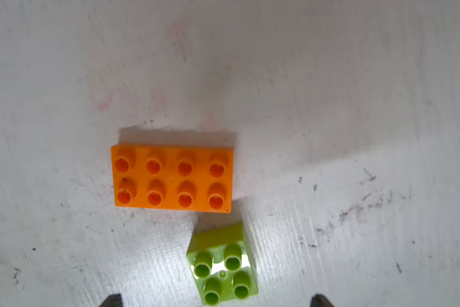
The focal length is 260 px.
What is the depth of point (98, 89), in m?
0.141
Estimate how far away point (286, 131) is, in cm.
14.3
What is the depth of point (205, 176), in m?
0.132
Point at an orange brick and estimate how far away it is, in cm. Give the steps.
Location: (163, 177)
Edges: (113, 175), (232, 180)
Span in the image = √((232 - 113)² + (180 - 175)²) = 119 px
True span ≈ 6.2 cm
Distance = focal length · true span / span in the image = 260 · 6.2 / 119 = 13.5 cm
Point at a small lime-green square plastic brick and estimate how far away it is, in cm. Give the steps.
Location: (219, 258)
Edges: (192, 273), (251, 258)
Span in the image = √((251 - 192)² + (273 - 258)²) = 61 px
True span ≈ 3.2 cm
Distance = focal length · true span / span in the image = 260 · 3.2 / 61 = 13.6 cm
